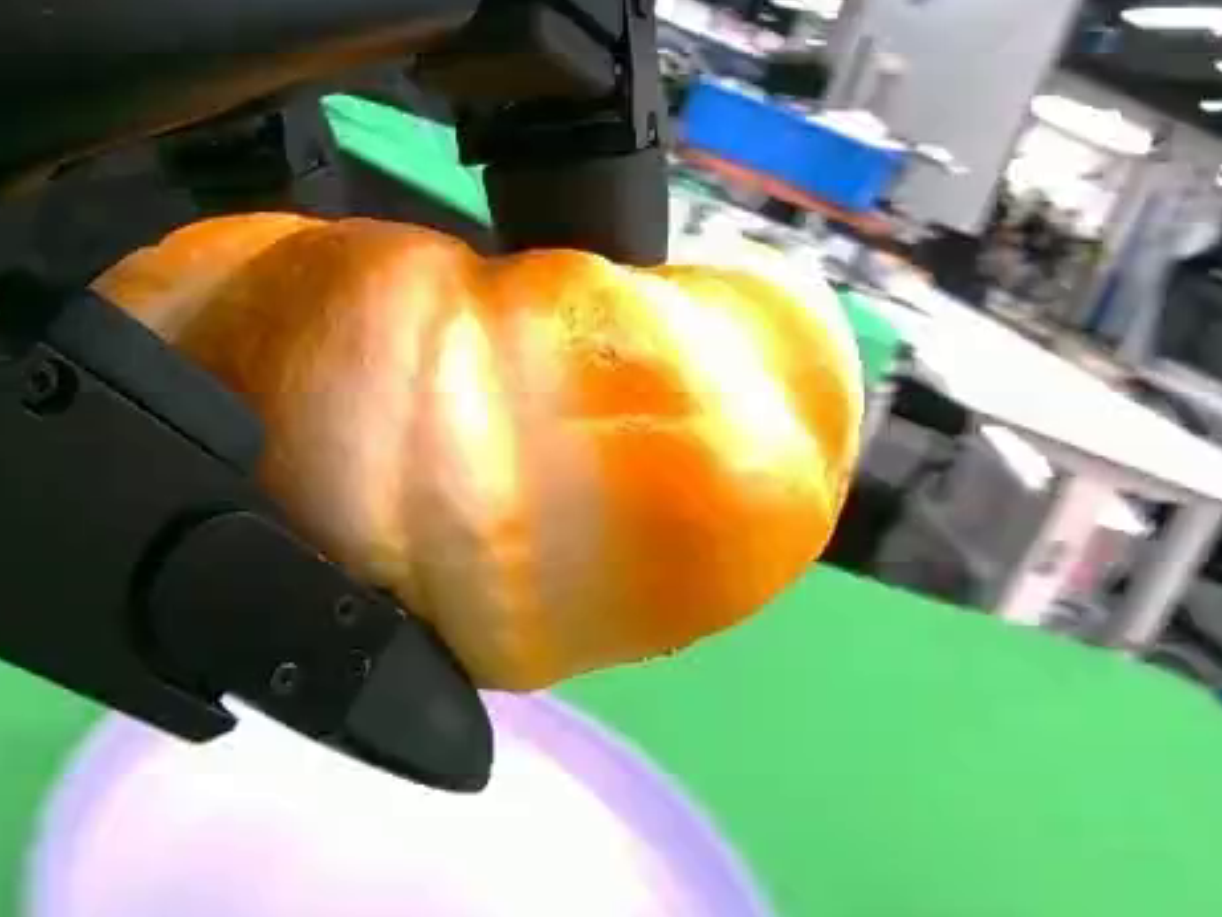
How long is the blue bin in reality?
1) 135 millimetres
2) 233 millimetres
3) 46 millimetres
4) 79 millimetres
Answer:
2
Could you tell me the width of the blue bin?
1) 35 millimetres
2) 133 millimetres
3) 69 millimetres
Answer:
3
